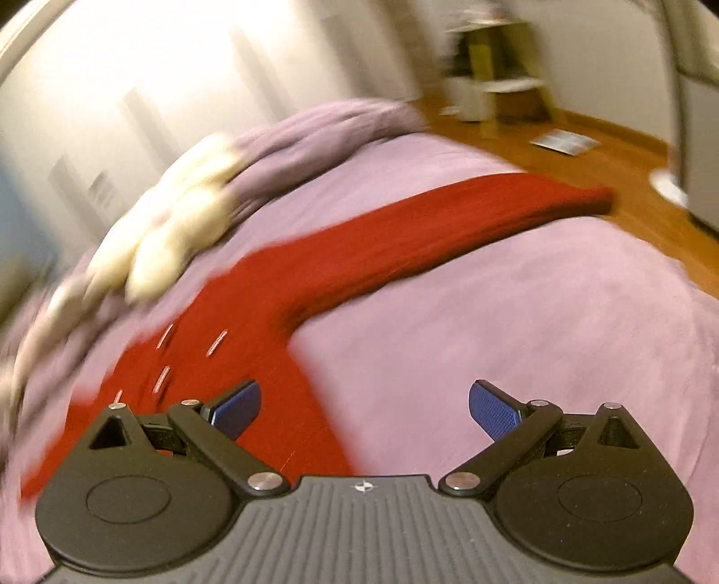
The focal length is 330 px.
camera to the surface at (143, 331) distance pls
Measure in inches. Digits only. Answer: 24.1
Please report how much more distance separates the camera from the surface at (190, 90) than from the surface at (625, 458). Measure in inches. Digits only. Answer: 61.9
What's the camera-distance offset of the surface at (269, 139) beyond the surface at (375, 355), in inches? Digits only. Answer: 19.8
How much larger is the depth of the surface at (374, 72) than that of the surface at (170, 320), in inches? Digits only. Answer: 98.2
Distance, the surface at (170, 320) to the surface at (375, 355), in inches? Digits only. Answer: 19.1
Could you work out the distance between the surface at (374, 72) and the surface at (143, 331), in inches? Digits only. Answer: 143.7
